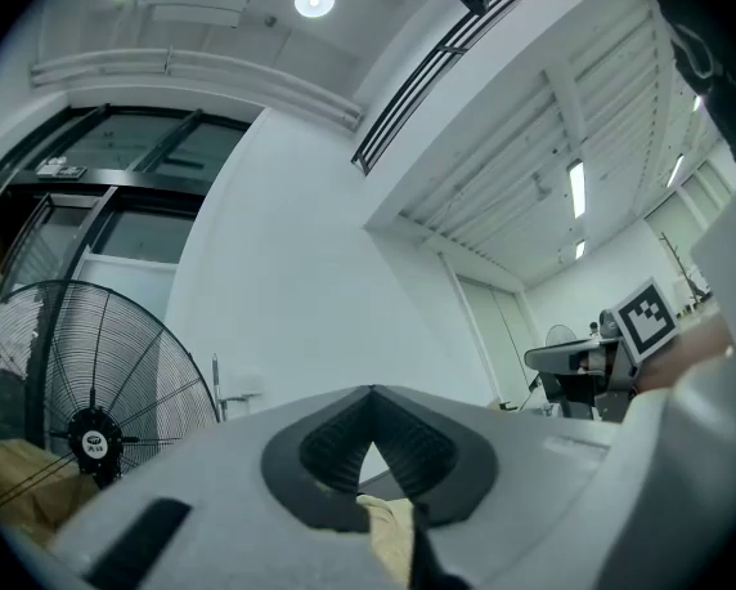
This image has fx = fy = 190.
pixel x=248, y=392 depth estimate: 65.0 cm
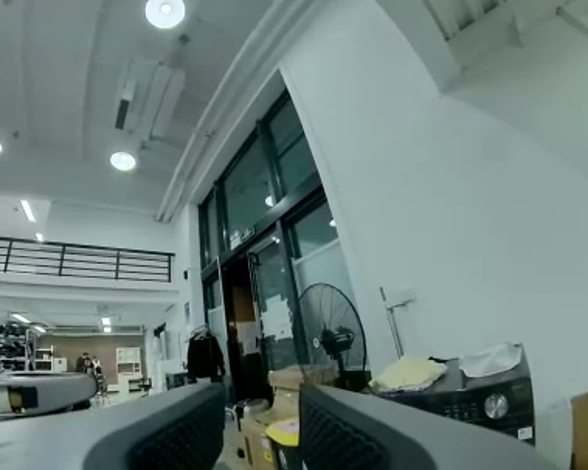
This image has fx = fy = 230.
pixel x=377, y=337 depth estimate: 149.0 cm
